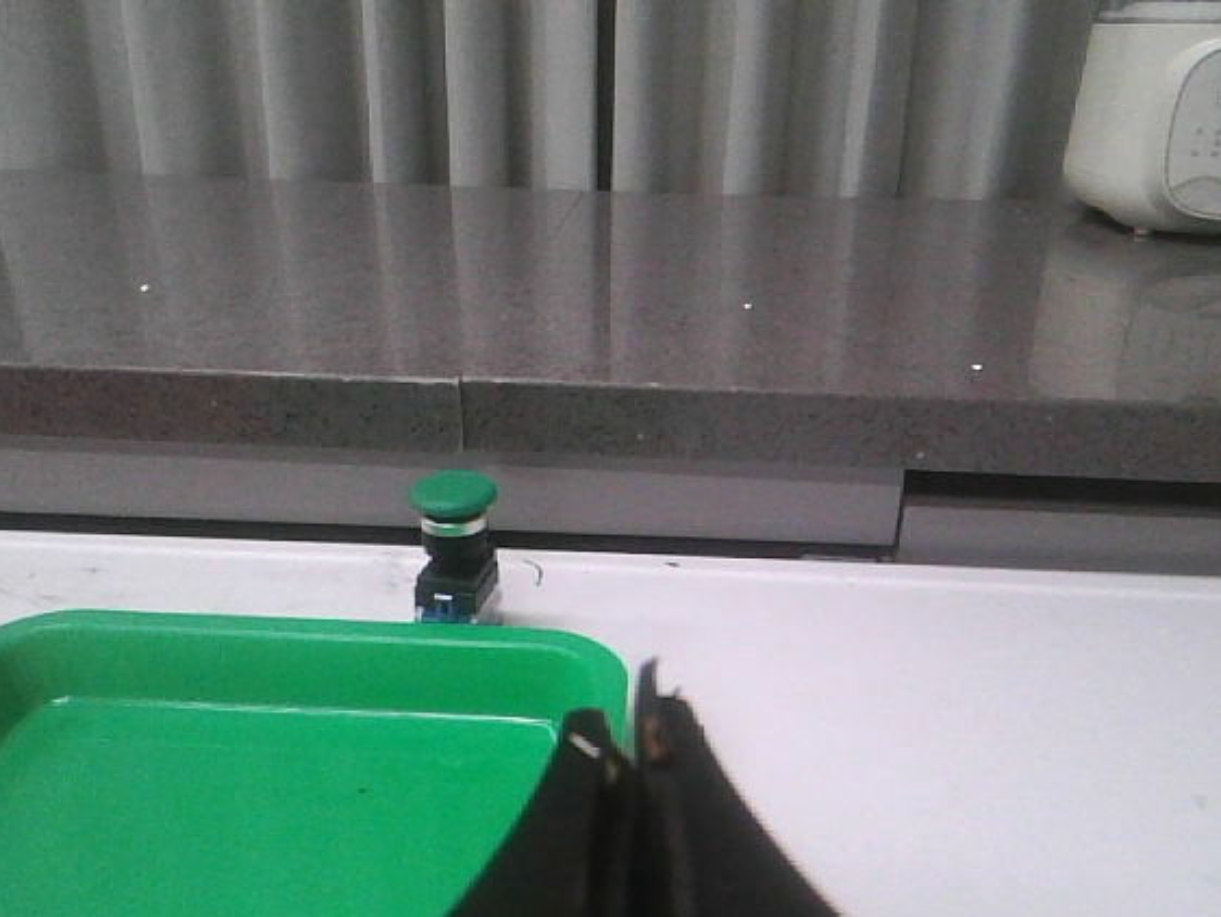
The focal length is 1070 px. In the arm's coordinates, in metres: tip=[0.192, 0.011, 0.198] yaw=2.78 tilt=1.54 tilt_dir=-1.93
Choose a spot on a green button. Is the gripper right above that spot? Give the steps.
Green button: at (452, 542)
Where the gripper would land: below the picture
Gap right in the picture ≈ -0.075 m
Gap up in the picture ≈ 0.313 m
Picture right, in the arm's axes = (cos(yaw), sin(yaw)) = (cos(2.78), sin(2.78)) = (-0.935, 0.354)
Picture up, in the arm's axes = (-sin(yaw), cos(yaw)) = (-0.354, -0.935)
Move = gap right · picture right + gap up · picture up = -0.075 · (-0.935, 0.354) + 0.313 · (-0.354, -0.935) = (-0.041, -0.319) m
New position = tip + move = (0.192, 0.011) + (-0.041, -0.319) = (0.151, -0.308) m
Length of the move = √((-0.041)² + (-0.319)²) = 0.322 m
Lined up (within 0.02 m)? 0.322 ≥ 0.02, so no
